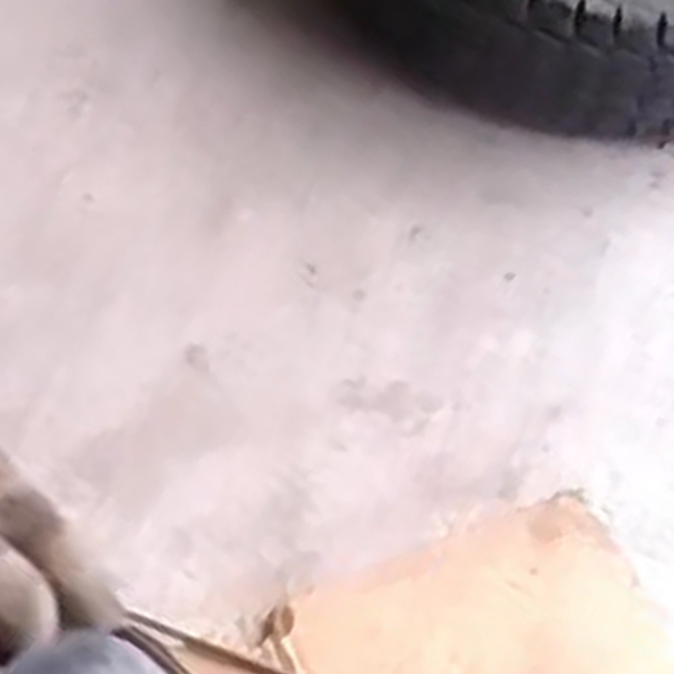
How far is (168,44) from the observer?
1395 millimetres

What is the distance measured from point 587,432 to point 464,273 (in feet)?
0.621

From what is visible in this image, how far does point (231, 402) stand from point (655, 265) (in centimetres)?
42.8

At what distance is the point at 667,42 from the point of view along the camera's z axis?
1.277m

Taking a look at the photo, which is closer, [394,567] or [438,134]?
[394,567]

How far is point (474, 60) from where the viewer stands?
141.1 cm

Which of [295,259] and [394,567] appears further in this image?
[295,259]

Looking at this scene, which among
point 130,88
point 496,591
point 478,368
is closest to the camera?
point 496,591

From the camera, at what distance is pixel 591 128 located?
1.372 meters

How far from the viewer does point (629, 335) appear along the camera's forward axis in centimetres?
122.8

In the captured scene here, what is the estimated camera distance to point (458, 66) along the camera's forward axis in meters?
1.432

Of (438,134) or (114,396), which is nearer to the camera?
(114,396)

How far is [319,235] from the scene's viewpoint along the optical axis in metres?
1.265

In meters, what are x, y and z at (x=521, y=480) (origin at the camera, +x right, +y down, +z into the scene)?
(0.147, 0.113, 1.125)

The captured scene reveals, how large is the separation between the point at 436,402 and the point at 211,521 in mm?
228

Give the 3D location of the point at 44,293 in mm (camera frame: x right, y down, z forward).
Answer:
(-255, -38, 1213)

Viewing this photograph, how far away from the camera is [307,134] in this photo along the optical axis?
54.01 inches

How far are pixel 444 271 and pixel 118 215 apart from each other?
302 millimetres

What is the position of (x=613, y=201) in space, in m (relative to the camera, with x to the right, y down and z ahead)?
(0.269, -0.132, 1.353)

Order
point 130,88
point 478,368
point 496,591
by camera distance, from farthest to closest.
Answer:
1. point 130,88
2. point 478,368
3. point 496,591

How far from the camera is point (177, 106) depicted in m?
1.337

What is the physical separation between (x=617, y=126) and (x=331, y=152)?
285 millimetres

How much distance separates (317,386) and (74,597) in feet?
2.447
